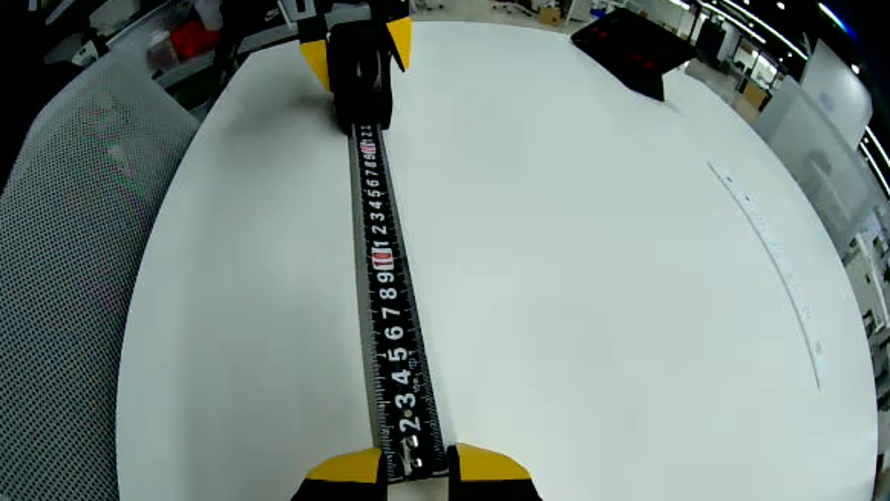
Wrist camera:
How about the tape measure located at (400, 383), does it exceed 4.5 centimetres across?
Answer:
No.
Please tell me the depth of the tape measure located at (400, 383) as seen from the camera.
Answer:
Close to 13.3 centimetres.
